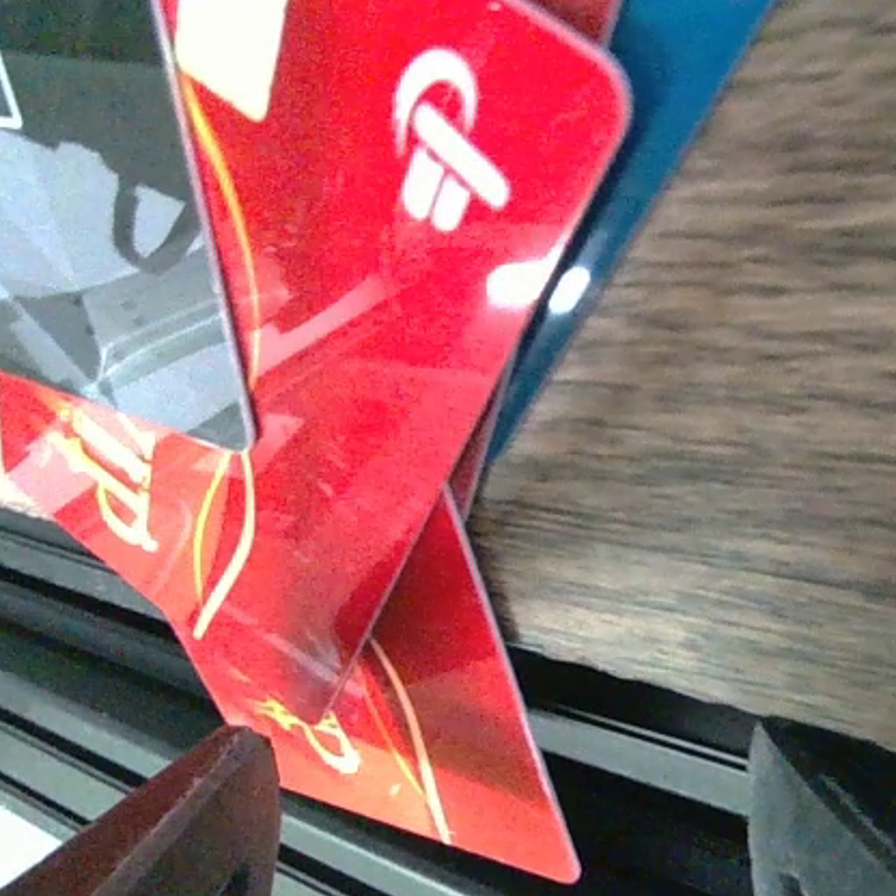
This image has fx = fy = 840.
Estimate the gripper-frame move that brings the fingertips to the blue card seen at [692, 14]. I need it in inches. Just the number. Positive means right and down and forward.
[0.4, -2.9, -0.8]
